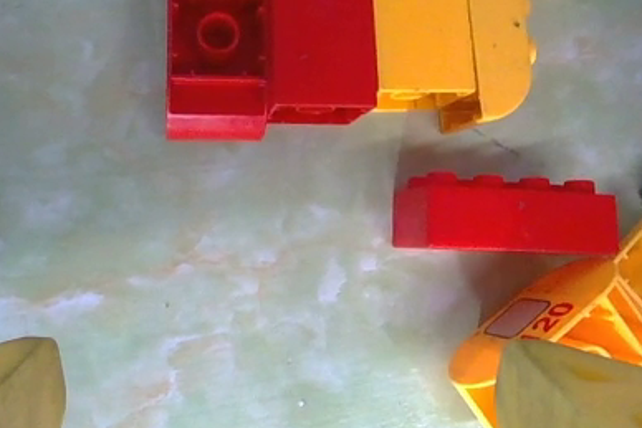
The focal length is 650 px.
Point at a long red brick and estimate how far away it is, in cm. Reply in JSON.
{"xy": [503, 217], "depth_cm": 19.8}
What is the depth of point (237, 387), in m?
0.208
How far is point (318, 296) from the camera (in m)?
0.217
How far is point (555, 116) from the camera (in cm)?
24.2
